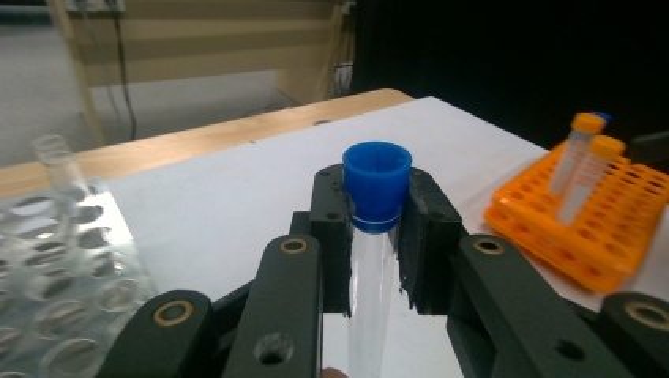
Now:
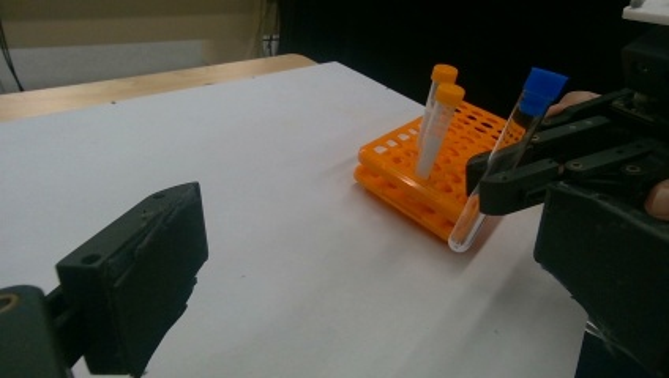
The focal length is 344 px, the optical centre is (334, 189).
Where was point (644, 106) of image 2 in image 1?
out of view
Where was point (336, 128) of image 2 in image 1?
[450, 166]
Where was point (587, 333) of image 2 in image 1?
out of view
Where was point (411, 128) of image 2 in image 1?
[536, 170]
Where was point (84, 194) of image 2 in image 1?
[252, 229]
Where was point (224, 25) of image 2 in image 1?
[301, 56]
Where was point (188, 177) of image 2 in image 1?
hidden
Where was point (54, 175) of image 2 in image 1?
[226, 211]
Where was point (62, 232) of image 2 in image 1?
[245, 264]
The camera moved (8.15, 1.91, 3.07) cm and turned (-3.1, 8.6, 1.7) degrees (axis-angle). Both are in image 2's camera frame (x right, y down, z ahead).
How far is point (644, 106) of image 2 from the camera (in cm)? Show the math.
Match in image 1: out of view, so can't triangulate
Depth ≈ 18.7 cm
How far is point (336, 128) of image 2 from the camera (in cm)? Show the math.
Match in image 1: (450, 166)
Lens distortion: small
Corrected for the turn = (450, 166) rotated by (3.1, -8.6, -1.7) degrees = (394, 146)
Shift in x = 394 - 336 = 58 px
Pixels from centre = 394 - 334 = 60 px
Depth = (focal length · move right - pixels from centre · move ahead) / shift = (344 · 8.15 - 60 · 3.07) / 58 = (2803.6 - 184.2) / 58 = 2619.4 / 58 = 45.2 cm
